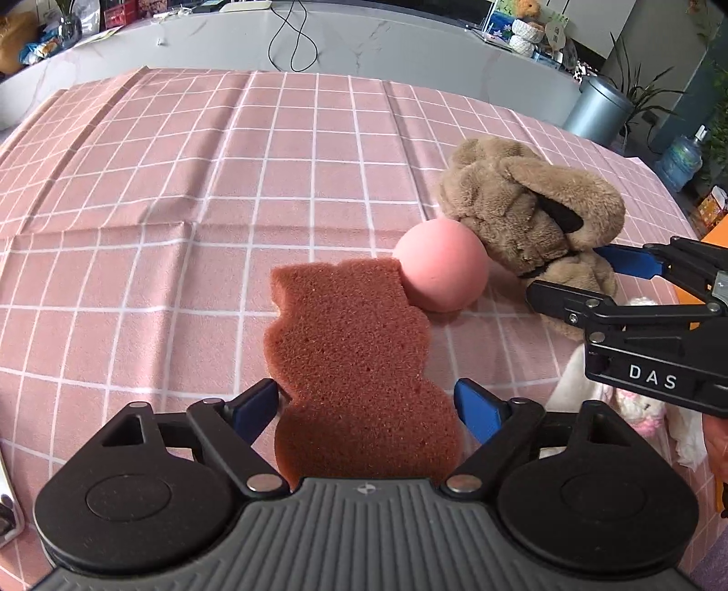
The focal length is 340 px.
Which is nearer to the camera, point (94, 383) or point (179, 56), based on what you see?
point (94, 383)

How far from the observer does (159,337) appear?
0.159 meters

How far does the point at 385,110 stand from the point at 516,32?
1.408m

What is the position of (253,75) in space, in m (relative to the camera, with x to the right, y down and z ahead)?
(-0.135, -0.277, 0.324)

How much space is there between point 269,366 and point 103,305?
126mm

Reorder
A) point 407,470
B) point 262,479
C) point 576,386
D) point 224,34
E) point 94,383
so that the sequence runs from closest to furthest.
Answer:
1. point 262,479
2. point 407,470
3. point 94,383
4. point 576,386
5. point 224,34

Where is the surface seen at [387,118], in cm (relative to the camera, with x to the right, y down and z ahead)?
(2.2, -18.8, 30.5)

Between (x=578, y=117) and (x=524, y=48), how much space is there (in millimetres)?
401

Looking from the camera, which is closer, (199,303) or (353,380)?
(353,380)

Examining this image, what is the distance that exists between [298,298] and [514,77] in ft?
5.117

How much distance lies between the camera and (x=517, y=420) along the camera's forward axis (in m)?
0.083

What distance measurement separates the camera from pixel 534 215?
158mm

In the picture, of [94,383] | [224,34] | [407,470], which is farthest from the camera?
[224,34]

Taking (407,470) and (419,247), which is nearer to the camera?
(407,470)

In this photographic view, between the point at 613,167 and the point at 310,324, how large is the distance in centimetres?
52.8

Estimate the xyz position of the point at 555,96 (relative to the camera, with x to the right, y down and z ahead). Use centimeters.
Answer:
(89.6, -98.7, 119.1)

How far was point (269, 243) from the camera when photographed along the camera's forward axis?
0.203 meters

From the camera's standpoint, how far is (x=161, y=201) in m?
0.203

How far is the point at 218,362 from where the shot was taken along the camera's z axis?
0.529 ft

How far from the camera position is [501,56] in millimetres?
1054

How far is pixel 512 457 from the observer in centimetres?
6.9

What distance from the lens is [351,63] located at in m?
1.114

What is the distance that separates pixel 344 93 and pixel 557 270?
0.967 feet
